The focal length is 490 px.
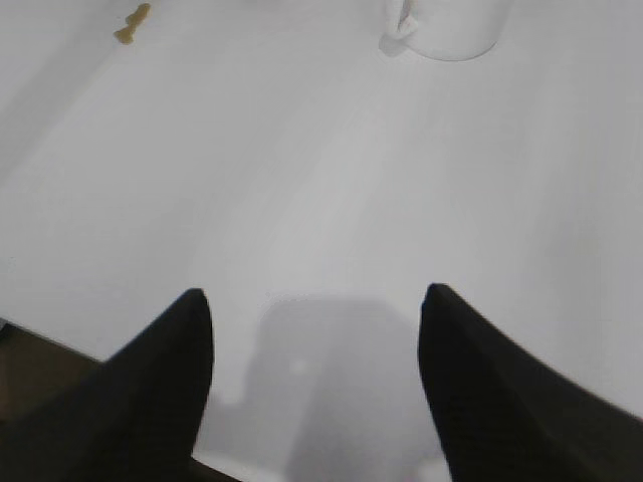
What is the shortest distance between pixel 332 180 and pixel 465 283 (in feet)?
0.358

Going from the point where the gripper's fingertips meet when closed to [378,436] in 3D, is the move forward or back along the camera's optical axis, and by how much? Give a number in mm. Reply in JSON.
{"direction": "forward", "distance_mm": 136}

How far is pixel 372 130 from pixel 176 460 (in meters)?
0.290

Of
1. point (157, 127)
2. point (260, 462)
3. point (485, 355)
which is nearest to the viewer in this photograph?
point (485, 355)

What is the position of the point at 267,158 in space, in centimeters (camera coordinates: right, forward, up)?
(-3.9, 34.1, 4.5)

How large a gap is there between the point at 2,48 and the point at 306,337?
1.098ft

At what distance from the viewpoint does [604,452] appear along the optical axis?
0.059m

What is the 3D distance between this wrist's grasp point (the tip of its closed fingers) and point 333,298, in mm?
173

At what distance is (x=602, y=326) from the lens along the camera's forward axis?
0.285 meters

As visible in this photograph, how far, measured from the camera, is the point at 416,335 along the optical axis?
0.282 meters

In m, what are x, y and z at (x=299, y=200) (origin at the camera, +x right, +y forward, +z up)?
(-0.016, 0.325, 0.015)

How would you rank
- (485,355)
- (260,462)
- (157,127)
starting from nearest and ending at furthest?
(485,355) → (260,462) → (157,127)

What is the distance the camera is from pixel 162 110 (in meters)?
0.361

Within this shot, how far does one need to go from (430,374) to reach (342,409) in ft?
0.539

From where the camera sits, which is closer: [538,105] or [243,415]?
[243,415]

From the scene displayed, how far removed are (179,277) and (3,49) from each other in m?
0.252

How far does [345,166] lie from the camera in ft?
1.110

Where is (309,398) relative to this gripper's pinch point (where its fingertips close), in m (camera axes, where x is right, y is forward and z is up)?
(-0.006, 0.145, -0.069)

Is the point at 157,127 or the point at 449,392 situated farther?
the point at 157,127

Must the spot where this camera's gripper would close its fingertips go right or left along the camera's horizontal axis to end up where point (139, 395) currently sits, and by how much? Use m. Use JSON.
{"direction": "left", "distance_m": 0.027}

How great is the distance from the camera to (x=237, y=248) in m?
0.309

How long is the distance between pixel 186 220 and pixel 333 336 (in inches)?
4.76

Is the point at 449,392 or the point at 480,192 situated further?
the point at 480,192

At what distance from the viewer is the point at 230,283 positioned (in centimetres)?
29.7

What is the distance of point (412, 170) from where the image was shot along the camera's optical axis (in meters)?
0.337

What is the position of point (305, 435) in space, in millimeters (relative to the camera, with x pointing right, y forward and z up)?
(-9, 258, -111)

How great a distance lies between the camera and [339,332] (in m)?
0.283
